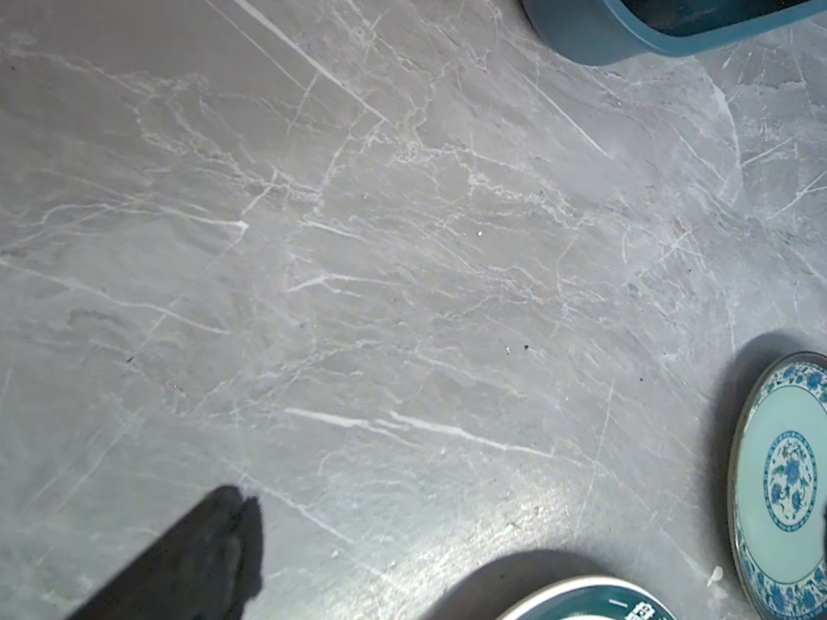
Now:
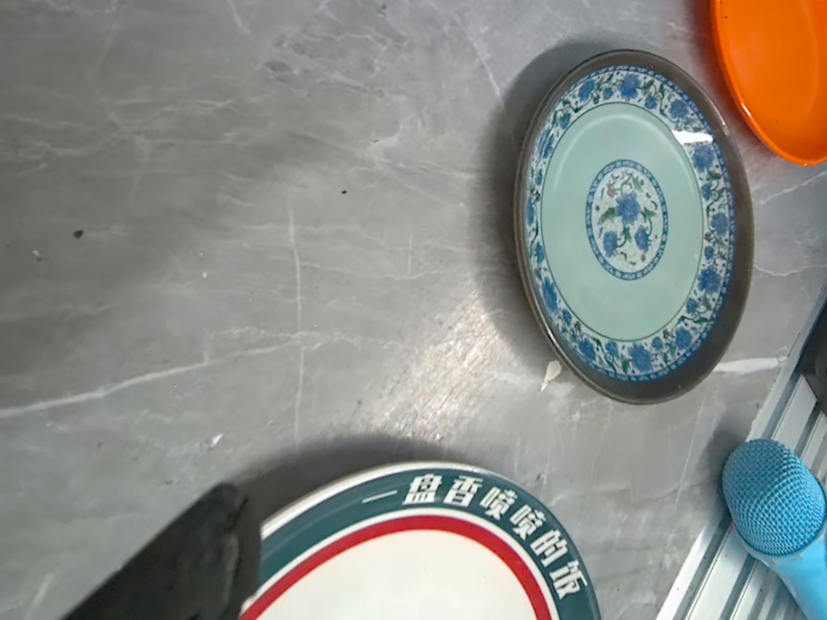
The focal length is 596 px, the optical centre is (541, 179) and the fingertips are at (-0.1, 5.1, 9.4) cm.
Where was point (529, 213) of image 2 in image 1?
[738, 445]
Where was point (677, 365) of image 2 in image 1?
out of view
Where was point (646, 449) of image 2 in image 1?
out of view
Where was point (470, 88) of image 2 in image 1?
[720, 340]
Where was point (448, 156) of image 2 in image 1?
[697, 381]
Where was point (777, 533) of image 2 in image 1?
out of view
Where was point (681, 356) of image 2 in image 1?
[805, 614]
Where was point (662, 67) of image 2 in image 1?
out of view
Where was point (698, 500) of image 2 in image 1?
out of view
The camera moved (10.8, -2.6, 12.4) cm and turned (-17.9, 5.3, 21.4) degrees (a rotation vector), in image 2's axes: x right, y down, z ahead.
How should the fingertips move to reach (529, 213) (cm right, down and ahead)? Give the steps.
Match in image 1: (738, 445)
Lens distortion: small
With the camera's turn undone = (738, 445) rotated by (17.9, -5.3, -21.4) degrees = (711, 173)
Parallax in x = 711 - 529 = 182 px
Pixels from centre = 711 - 541 = 170 px
Depth = (focal length * move right - pixels from centre * move ahead) / parallax = (596 * 10.8 - 170 * 12.4) / 182 = (6436.8 - 2108) / 182 = 4328.8 / 182 = 23.8 cm
Right of the camera = (x - centre x) * depth / focal length = (529 - 541) * 23.8 / 596 = -0.5 cm
Down from the camera = (y - centre y) * depth / focal length = (213 - 179) * 23.8 / 596 = 1.4 cm
From the fingertips = (right, down, depth) - fingertips = (-0.5, 1.4, 23.8) - (-0.1, 5.1, 9.4) = (-0.4, -3.7, 14.4) cm
Would closing now pinch that exact spot? no
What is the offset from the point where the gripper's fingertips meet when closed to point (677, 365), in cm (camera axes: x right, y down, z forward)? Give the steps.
Match in image 1: out of view, so can't triangulate
Estimated depth ~ 28.6 cm
Right of the camera ~ 6.6 cm
Down from the camera ~ 8.4 cm
From the fingertips = (right, down, depth) - fingertips = (6.6, 8.4, 28.6) - (-0.1, 5.1, 9.4) = (6.7, 3.3, 19.2) cm
Would closing now pinch that exact spot? no
